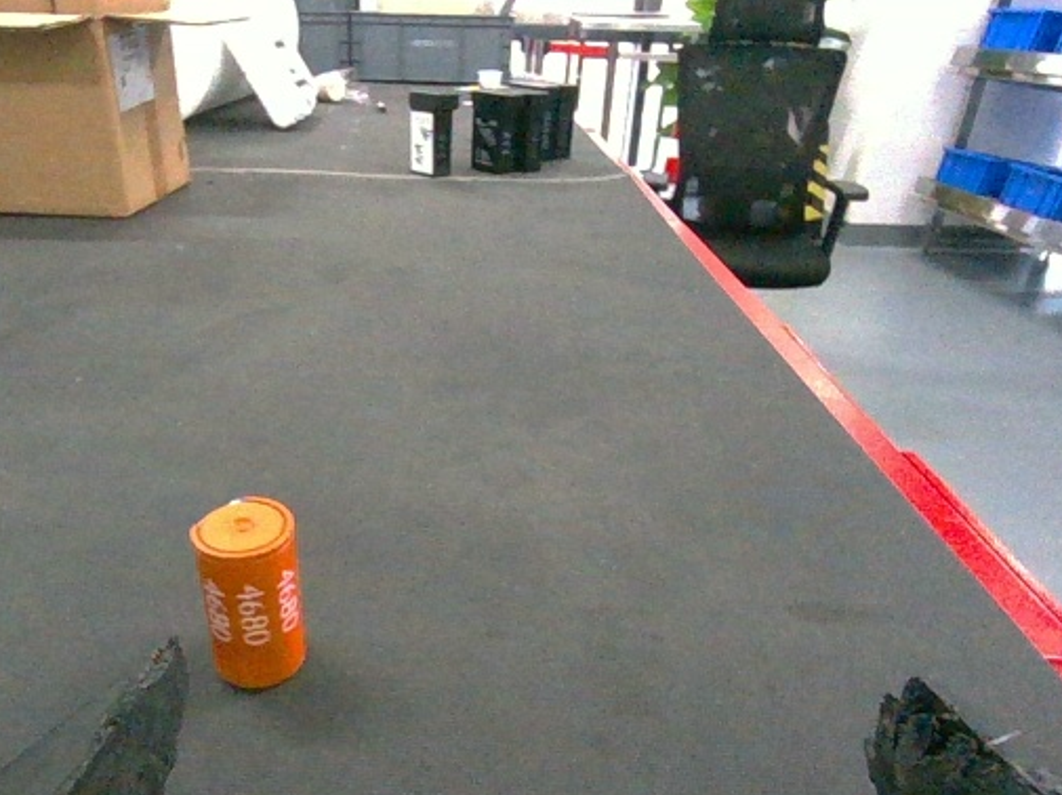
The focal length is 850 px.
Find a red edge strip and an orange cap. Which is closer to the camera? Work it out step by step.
Red edge strip: at (917, 493), depth ≈ 58.1 cm
Orange cap: at (247, 596), depth ≈ 36.8 cm
Depths: 36.8 < 58.1
Closer: orange cap
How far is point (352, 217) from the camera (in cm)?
121.6
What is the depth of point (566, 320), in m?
0.87
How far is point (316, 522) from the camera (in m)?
0.53
